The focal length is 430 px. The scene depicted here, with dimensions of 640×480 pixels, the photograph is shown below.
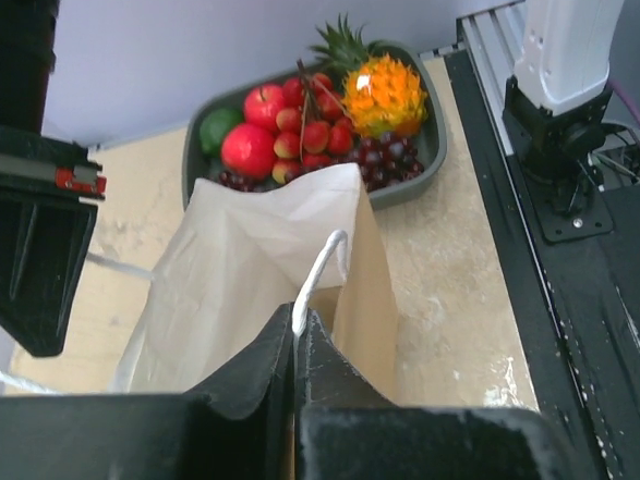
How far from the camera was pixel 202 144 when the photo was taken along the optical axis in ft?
2.10

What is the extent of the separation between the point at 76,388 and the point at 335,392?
62.3 cm

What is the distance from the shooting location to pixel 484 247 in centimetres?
49.4

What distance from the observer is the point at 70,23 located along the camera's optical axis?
0.61 m

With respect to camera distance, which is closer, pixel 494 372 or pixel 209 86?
pixel 494 372

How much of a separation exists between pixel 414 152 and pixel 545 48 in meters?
0.21

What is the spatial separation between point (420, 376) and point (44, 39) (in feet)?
1.38

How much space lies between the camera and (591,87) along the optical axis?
357 mm

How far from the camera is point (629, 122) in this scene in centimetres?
50.3

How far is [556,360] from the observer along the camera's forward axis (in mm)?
420

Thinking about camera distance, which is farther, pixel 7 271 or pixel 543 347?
pixel 543 347

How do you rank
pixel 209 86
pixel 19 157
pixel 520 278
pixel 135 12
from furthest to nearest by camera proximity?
pixel 209 86
pixel 135 12
pixel 520 278
pixel 19 157

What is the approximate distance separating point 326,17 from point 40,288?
57.8 cm

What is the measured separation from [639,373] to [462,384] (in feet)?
0.53

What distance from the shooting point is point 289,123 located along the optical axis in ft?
1.91

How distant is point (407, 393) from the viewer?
17.63 inches

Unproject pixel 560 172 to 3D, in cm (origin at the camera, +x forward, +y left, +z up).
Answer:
(46.2, -26.4, 7.4)

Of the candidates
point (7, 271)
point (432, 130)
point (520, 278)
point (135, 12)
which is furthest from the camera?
point (135, 12)

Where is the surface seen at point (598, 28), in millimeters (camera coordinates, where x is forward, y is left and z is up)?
(313, -206, 157)

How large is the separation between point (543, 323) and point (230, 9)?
22.79 inches

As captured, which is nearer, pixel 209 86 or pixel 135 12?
pixel 135 12

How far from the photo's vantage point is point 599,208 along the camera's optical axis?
460 mm

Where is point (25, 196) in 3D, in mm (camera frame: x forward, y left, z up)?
(176, 122, 18)
